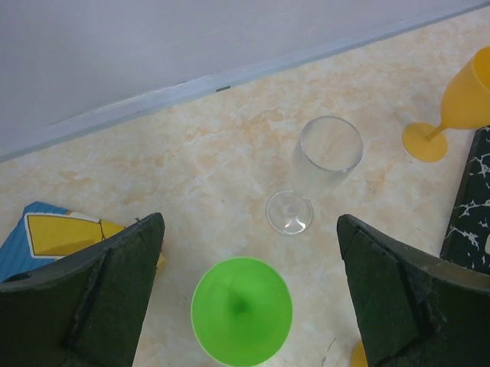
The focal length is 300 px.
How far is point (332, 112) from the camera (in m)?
0.510
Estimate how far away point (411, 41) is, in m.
0.580
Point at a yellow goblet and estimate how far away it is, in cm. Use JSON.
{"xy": [465, 103], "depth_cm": 37.1}
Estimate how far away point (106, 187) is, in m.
0.445
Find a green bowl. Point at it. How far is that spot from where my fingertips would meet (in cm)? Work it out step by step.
Where the fingertips would meet: pixel (250, 222), depth: about 14.9 cm
Green bowl: pixel (242, 305), depth: about 27.2 cm
Forward = object depth - fingertip depth = 27.2 - 14.9 = 12.3 cm
Right of the fingertips: about -0.7 cm
Down from the fingertips: about 9.2 cm
Total distance = sqrt(forward^2 + right^2 + down^2) = sqrt(12.3^2 + (-0.7)^2 + 9.2^2) = 15.4 cm
